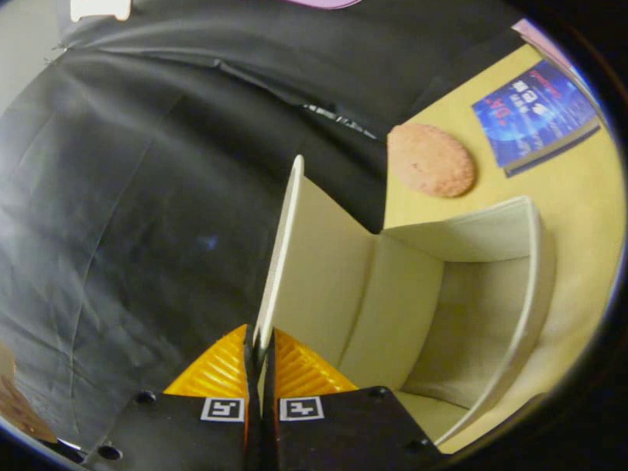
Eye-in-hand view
estimated depth of pixel 158,132: 54 centimeters.
pixel 278,136 depth: 64 centimeters.
pixel 120,290 distance from viewpoint: 48 centimeters.
est. distance pixel 278,136 to pixel 98,138: 53 centimeters.
pixel 248,269 range from camera: 59 centimeters.
